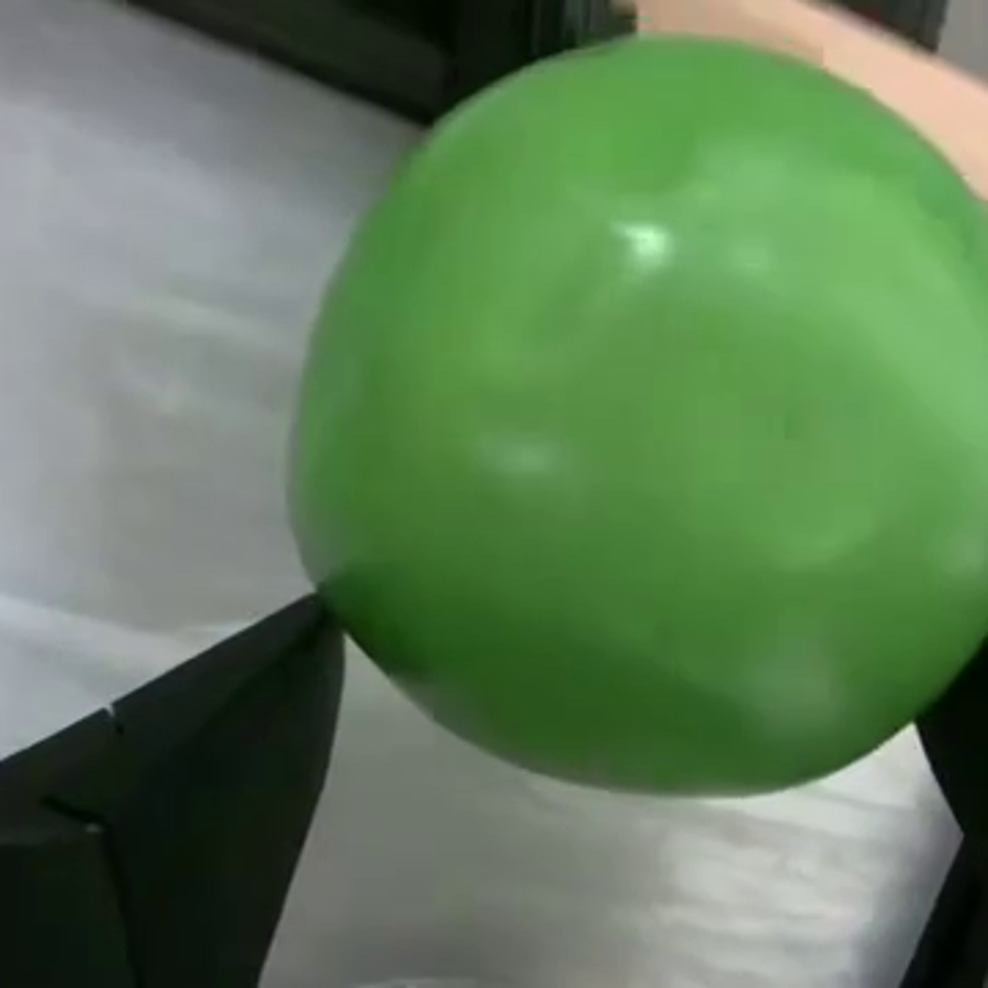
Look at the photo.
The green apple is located 44 millimetres from the end effector's fingertips.
